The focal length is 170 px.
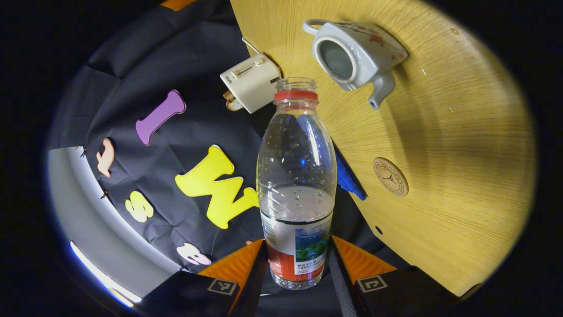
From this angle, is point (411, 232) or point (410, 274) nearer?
point (410, 274)

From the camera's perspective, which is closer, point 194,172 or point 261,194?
point 261,194

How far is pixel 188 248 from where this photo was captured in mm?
722

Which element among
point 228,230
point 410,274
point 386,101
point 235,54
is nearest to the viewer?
point 410,274

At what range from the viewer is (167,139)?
582 millimetres

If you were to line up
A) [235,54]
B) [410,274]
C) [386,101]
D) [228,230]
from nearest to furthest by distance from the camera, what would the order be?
[410,274] → [386,101] → [235,54] → [228,230]

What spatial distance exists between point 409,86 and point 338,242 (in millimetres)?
219

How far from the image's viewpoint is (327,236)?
110mm

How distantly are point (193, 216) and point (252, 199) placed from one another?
14.10 inches

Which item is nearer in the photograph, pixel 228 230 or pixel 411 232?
pixel 411 232

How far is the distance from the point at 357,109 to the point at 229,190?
59.2cm

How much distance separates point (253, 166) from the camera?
2.111 feet

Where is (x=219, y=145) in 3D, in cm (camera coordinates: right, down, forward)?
(-24.8, -6.2, 62.0)

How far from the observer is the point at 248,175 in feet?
2.127

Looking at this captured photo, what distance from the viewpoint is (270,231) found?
0.105 meters

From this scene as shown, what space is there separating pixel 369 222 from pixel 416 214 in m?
0.432

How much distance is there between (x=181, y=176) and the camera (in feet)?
2.120

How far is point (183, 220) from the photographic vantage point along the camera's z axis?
0.703m

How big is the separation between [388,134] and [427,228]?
29.1cm

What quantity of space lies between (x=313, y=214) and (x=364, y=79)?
0.491 feet

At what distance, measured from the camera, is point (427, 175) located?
19.2 cm

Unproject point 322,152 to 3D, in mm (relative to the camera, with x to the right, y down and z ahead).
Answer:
(26, -4, 101)

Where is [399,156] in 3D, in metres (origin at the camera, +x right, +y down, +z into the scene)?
(0.219, -0.008, 0.246)
